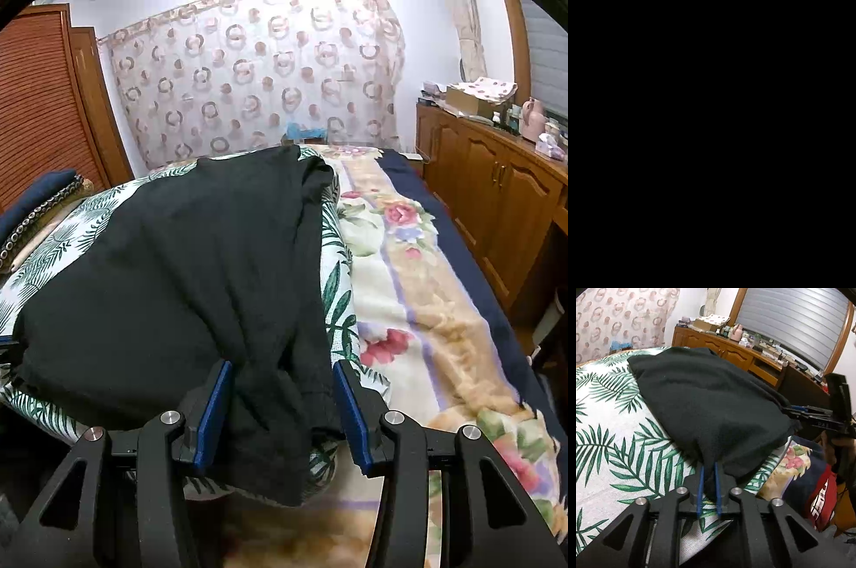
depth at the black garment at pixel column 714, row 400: 6.7 inches
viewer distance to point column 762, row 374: 43.7 inches
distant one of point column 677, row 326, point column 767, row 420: Point column 677, row 326
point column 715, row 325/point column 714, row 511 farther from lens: Point column 715, row 325
